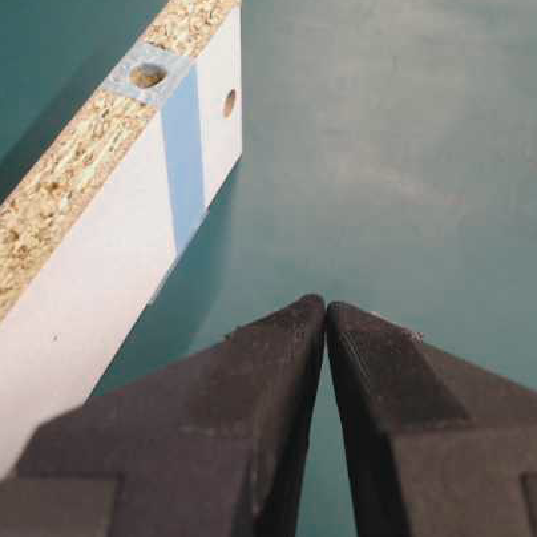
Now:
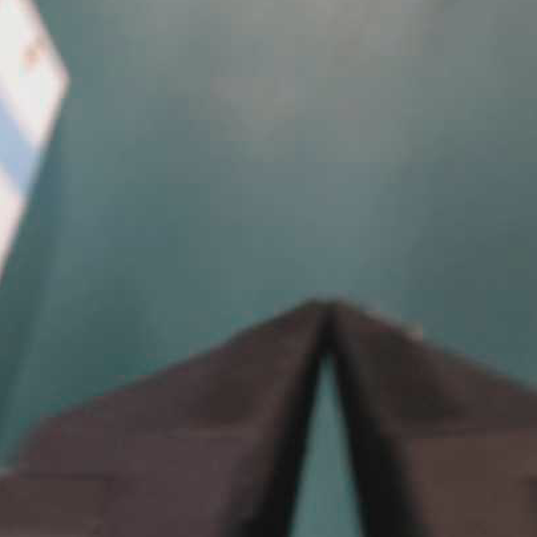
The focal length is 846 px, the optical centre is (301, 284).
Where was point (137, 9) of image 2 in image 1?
[331, 101]
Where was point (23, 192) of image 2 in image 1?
[184, 242]
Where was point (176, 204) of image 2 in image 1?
[349, 288]
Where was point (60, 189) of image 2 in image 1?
[222, 251]
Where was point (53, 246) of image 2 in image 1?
[204, 308]
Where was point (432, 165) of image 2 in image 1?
out of view
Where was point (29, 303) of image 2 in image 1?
[165, 363]
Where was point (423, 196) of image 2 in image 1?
out of view
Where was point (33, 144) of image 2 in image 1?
[204, 200]
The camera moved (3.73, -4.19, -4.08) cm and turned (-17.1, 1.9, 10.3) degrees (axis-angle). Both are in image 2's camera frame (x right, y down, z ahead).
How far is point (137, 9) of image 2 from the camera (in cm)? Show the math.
In image 1: (331, 101)
Lens distortion: small
With the camera's turn undone = (331, 101) rotated by (17.1, -1.9, -10.3) degrees = (243, -190)
Shift in y = -190 - 9 = -199 px
Pixels from centre = -190 - 284 = -474 px
Depth = (focal length * move down - pixels from centre * move ahead) / shift = (846 * (-4.19) - (-474) * (-4.08)) / (-199) = (-3544.74 - 1933.92) / (-199) = -5478.66 / (-199) = 27.5 cm
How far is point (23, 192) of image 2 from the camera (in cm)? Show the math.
In image 1: (184, 242)
Lens distortion: small
With the camera's turn undone = (184, 242) rotated by (17.1, -1.9, -10.3) degrees = (118, 4)
Shift in y = 4 - 192 = -188 px
Pixels from centre = 4 - 284 = -280 px
Depth = (focal length * move down - pixels from centre * move ahead) / shift = (846 * (-4.19) - (-280) * (-4.08)) / (-188) = (-3544.74 - 1142.4) / (-188) = -4687.14 / (-188) = 24.9 cm
